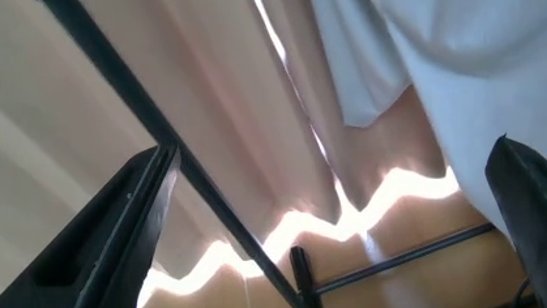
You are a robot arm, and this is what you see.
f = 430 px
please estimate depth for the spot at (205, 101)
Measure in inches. Roughly 24.3 inches.
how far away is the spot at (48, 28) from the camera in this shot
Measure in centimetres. Maybe 50.0 centimetres.
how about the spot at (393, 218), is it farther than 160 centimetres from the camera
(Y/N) N.
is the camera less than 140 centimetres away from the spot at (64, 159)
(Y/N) Y.
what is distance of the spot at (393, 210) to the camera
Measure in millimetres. Its depth is about 882 millimetres.
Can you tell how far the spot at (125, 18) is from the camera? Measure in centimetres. Somewhere near 50.9 centimetres.
